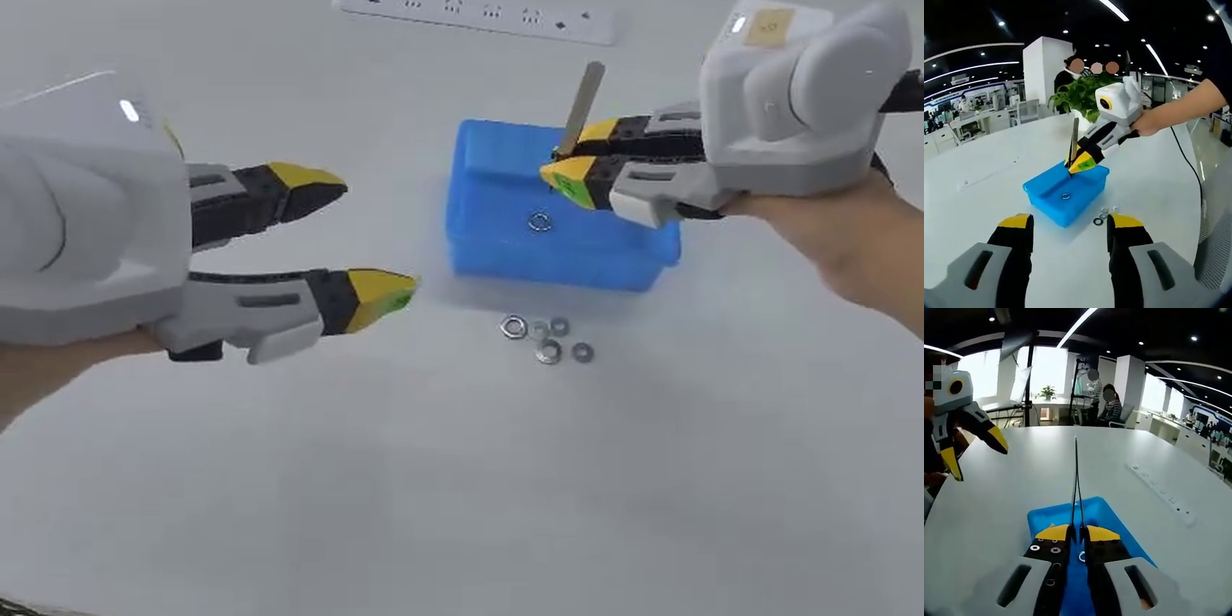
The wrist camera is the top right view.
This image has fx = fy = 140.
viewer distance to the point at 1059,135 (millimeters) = 731
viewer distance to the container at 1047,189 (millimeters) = 320
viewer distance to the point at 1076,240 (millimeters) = 202
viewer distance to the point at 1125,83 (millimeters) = 196
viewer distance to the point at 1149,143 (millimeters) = 590
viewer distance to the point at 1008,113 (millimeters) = 2367
